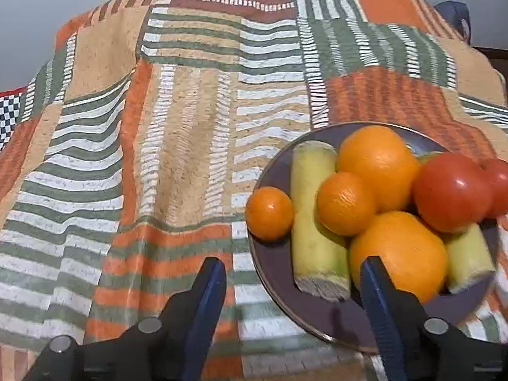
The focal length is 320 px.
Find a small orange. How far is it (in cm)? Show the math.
Position in the image: (268, 212)
Edges: (269, 186), (269, 241)
Span in the image = 241 - 186 = 55 px
Real span ≈ 3.5 cm
Depth = focal length × real span / span in the image = 320 × 3.5 / 55 = 20.4 cm
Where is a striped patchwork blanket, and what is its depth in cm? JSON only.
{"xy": [118, 172], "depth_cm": 25.2}
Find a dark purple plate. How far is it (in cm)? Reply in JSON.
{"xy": [335, 323], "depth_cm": 18.4}
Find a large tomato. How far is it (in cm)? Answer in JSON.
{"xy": [450, 188], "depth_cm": 16.5}
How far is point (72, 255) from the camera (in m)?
0.189
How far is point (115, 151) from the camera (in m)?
0.265
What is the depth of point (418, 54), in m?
0.370
